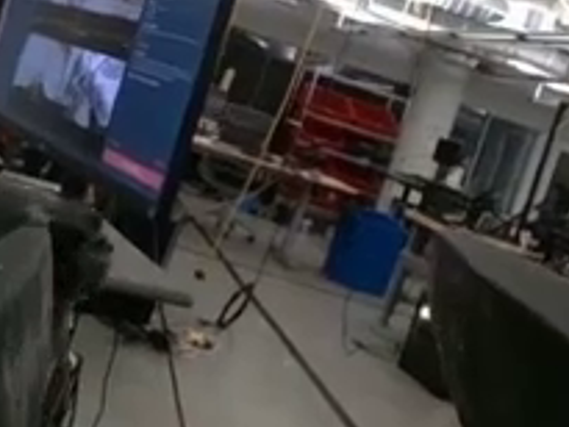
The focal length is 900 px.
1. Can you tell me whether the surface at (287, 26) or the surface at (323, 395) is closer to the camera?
The surface at (323, 395)
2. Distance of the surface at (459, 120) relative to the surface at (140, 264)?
16.0 feet
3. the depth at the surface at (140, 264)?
4.2 feet
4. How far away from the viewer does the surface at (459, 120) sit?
19.5 feet
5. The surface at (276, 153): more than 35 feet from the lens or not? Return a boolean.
False
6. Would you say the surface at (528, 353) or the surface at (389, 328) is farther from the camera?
The surface at (389, 328)
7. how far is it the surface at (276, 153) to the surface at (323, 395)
6.0 feet
